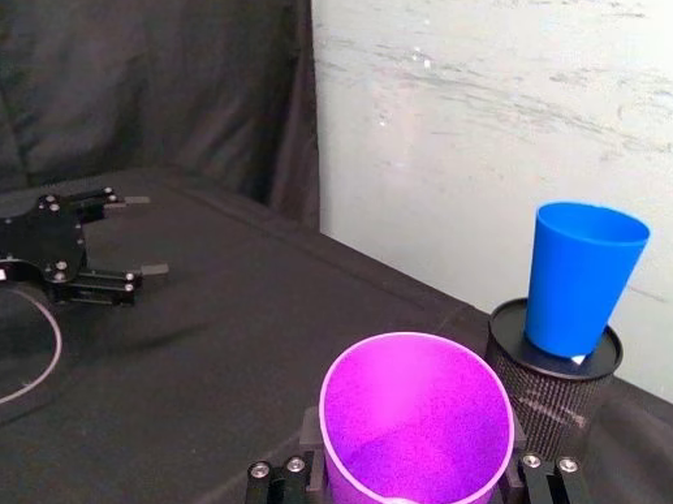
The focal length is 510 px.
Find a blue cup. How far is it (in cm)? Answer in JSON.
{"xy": [587, 245], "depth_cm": 27.2}
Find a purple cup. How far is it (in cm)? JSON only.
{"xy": [400, 377], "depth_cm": 16.6}
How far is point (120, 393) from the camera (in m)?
0.391
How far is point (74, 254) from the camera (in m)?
0.352
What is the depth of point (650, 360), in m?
0.695
